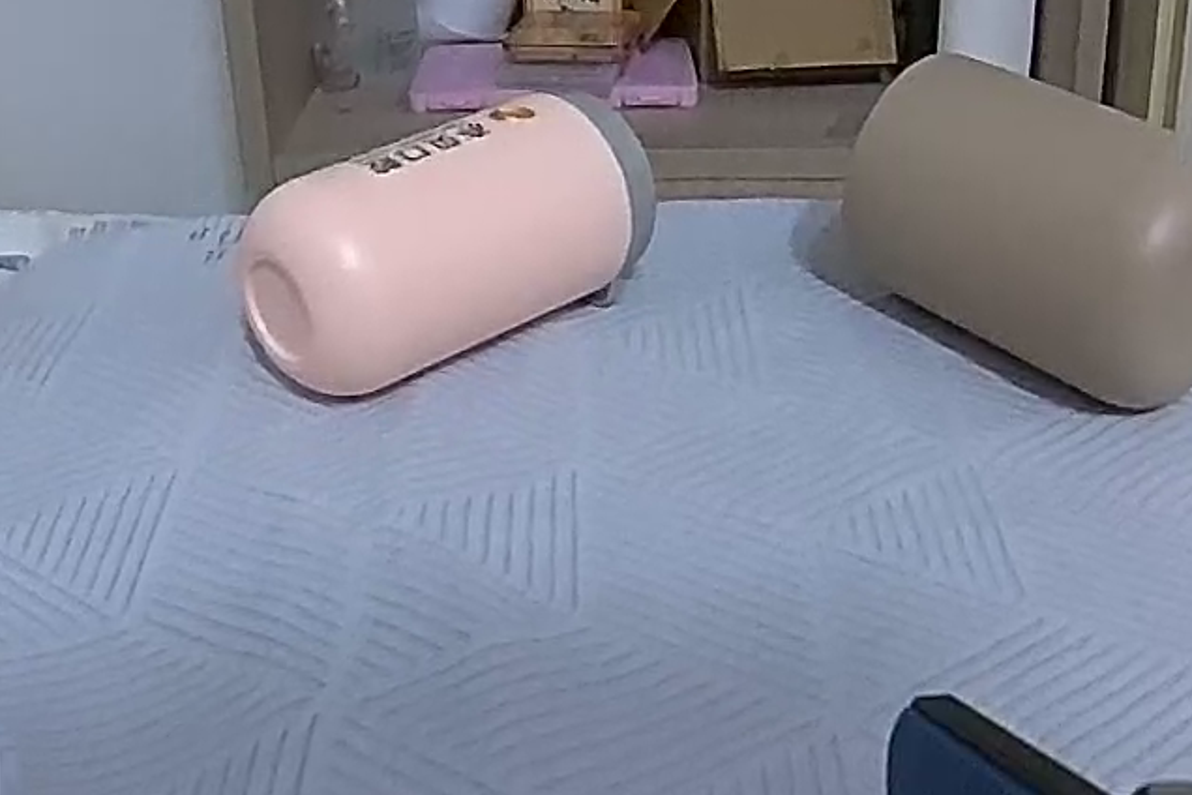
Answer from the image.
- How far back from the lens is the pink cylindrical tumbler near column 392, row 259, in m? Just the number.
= 0.350
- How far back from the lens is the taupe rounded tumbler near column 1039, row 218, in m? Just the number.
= 0.333
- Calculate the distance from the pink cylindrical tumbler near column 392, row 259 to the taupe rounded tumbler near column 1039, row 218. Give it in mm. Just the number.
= 167
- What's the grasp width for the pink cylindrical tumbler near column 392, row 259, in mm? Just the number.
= 58
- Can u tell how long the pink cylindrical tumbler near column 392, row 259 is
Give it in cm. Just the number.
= 12.1
